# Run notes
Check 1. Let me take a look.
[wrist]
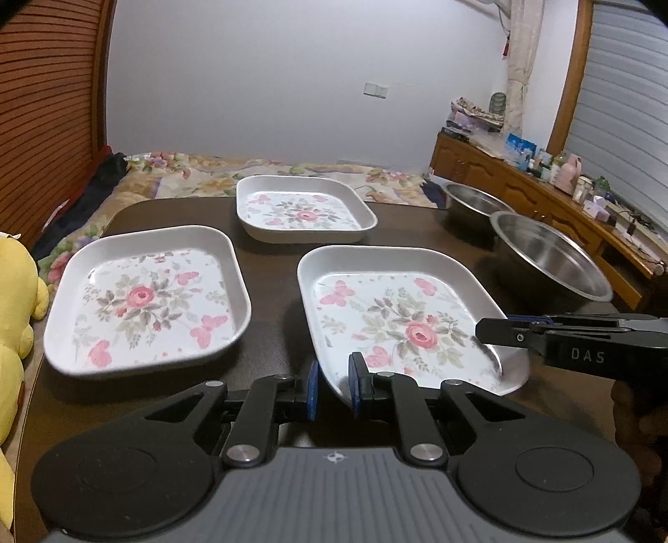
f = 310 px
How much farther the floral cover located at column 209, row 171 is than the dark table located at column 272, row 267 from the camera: 0.89 m.
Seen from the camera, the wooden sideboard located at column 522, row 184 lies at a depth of 1.45 m.
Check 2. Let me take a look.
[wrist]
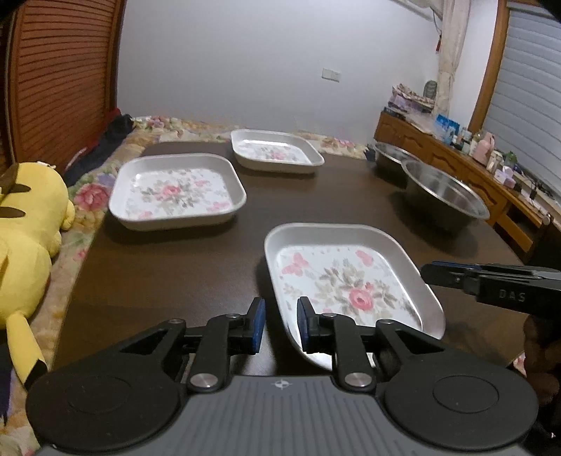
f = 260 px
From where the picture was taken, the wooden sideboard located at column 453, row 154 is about 1.42 m away.
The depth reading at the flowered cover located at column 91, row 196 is 0.60 m.
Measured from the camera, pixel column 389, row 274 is 0.23 m away.
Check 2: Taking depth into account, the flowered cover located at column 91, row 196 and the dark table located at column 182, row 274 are 0.63 m apart.
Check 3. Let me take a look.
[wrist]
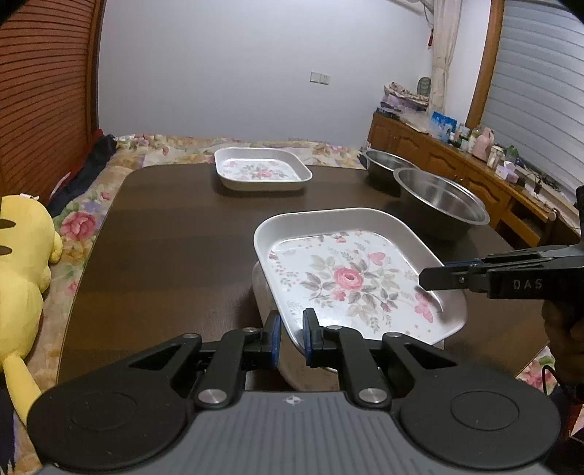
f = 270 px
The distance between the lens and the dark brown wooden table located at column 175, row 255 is 0.26 m.
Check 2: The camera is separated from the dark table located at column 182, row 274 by 0.21 m.
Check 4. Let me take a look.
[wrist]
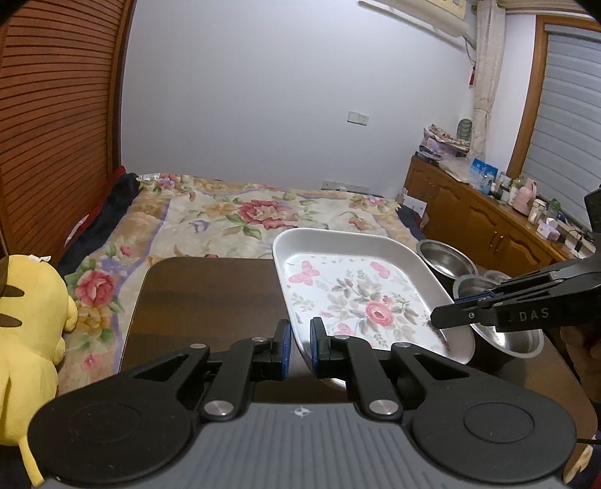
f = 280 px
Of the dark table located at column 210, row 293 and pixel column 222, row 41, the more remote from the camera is pixel column 222, row 41.
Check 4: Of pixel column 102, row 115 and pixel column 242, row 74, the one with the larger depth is pixel column 242, row 74.
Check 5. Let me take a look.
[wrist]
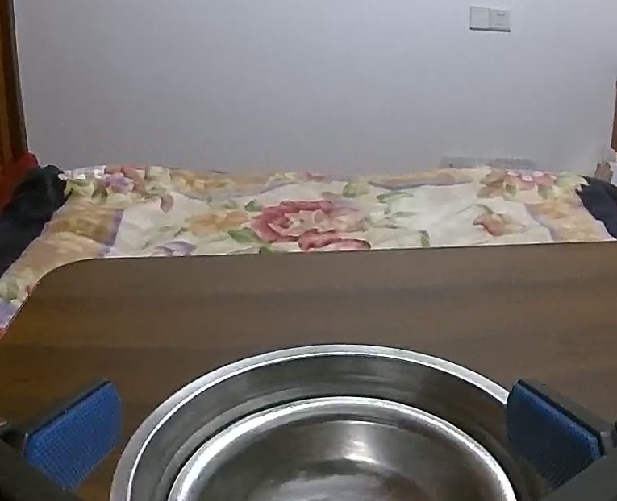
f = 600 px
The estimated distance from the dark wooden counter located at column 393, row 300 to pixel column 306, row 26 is 1.94 m.
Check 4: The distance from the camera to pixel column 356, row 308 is 0.20 m.
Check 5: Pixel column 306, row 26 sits 2.20 m from the camera.
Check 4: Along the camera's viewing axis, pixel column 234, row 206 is 1.22 m out.
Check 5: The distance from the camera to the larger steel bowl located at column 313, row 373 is 0.27 m.
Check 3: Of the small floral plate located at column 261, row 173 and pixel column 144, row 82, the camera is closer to the small floral plate located at column 261, row 173.
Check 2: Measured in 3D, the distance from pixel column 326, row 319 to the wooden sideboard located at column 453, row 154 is 1.85 m.
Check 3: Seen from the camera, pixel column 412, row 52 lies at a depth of 1.91 m.
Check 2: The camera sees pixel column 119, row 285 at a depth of 0.18 m.
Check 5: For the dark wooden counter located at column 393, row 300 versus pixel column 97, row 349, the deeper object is the dark wooden counter located at column 393, row 300.
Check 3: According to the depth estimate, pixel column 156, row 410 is 0.05 m from the camera.
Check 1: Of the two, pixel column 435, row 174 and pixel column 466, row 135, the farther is pixel column 435, row 174.
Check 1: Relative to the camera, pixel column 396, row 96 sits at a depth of 1.94 m.
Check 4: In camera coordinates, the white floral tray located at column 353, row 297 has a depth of 0.21 m.
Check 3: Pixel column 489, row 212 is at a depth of 1.25 m.
